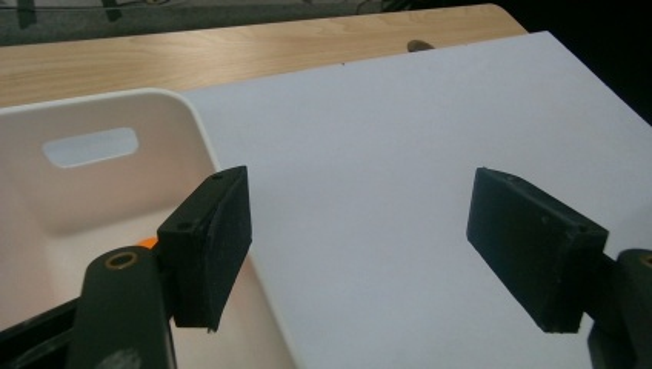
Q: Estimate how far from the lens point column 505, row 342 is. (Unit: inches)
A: roughly 9.7 inches
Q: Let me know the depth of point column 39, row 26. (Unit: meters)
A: roughly 1.183 meters
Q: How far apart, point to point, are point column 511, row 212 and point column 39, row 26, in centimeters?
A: roughly 163.6 centimeters
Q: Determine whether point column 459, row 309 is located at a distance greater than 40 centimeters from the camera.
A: nope
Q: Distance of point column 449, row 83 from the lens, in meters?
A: roughly 0.393 meters
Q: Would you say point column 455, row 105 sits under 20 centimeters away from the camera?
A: nope
